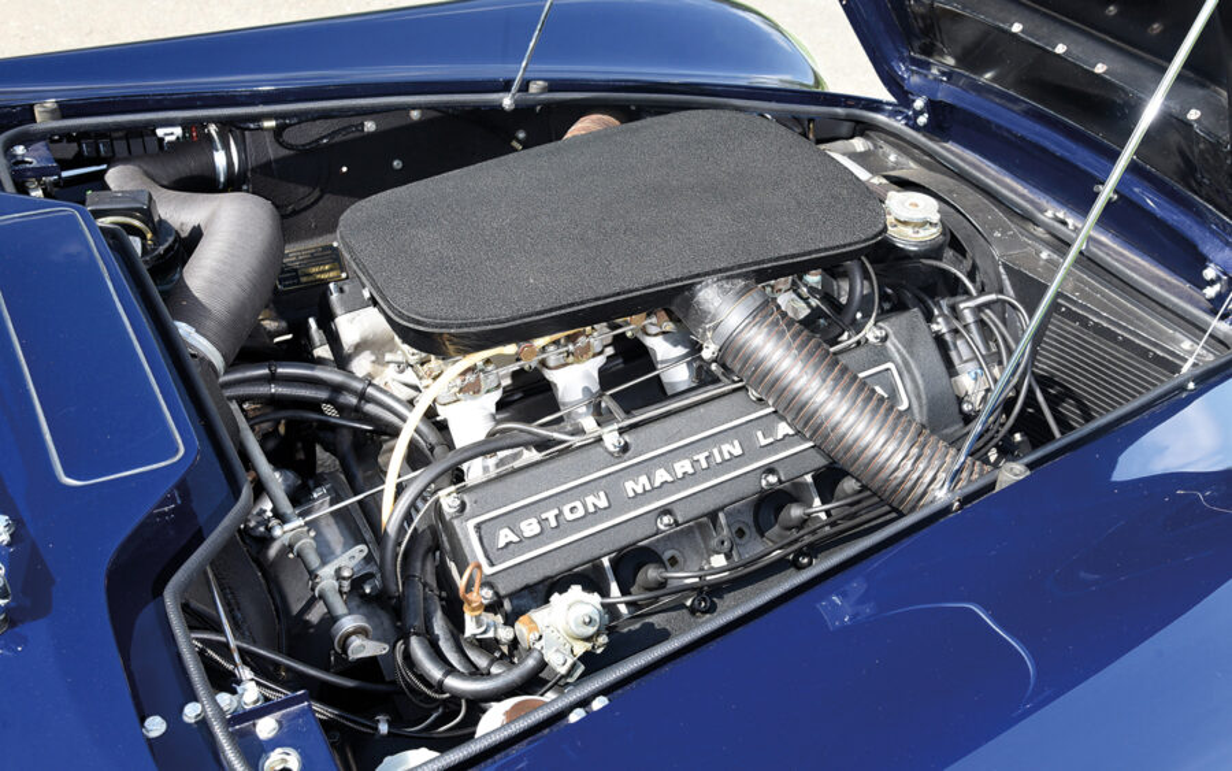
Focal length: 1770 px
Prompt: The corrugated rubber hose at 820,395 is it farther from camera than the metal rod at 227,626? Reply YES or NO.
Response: YES

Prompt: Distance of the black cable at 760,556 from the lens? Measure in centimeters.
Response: 198.7 cm from the camera.

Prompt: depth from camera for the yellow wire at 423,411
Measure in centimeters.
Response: It's 196.2 cm away.

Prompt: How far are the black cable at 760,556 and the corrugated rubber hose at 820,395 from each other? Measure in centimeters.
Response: 19.7 cm or so.

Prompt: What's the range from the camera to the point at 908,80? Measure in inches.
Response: The point at 908,80 sits about 98.7 in away.

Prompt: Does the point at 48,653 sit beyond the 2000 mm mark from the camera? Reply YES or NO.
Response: NO

